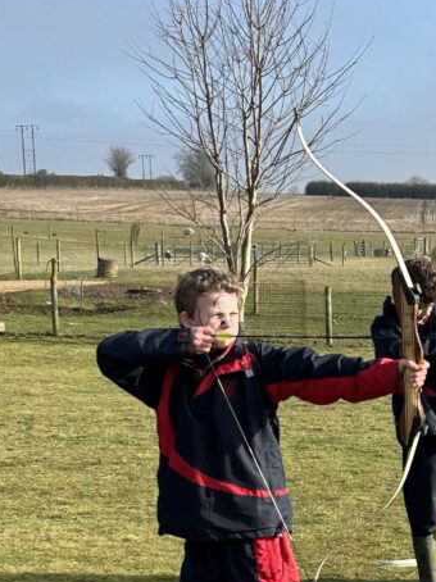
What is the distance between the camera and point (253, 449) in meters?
4.60

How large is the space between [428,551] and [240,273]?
578 inches

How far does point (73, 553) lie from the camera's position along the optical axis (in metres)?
8.64

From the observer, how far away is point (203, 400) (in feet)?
15.2

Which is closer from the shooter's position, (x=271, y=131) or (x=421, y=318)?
(x=421, y=318)

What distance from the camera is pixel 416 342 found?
4393mm

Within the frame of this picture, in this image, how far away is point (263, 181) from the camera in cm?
2260

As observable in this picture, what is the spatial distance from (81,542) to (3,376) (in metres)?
11.6

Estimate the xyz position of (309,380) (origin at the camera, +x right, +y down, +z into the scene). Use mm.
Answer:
(327, 317, 4572)

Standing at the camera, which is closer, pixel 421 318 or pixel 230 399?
pixel 230 399

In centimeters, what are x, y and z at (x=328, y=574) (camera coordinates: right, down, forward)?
(69, 179, 794)

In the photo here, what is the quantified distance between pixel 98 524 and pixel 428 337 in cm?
382

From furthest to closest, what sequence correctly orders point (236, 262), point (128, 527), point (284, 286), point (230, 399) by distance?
point (284, 286), point (236, 262), point (128, 527), point (230, 399)

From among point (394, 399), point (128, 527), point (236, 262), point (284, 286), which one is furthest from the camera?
point (284, 286)

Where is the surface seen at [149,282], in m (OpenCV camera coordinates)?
(-2.33, -0.26, 44.43)

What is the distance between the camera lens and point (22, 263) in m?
55.5

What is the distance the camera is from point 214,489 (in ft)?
14.9

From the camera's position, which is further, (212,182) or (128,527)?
(212,182)

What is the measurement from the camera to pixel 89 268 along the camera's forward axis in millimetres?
54439

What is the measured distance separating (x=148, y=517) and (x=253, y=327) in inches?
708

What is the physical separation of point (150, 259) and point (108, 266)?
11.8 m

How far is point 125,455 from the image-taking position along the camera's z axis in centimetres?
1265

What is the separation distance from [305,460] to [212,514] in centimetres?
777
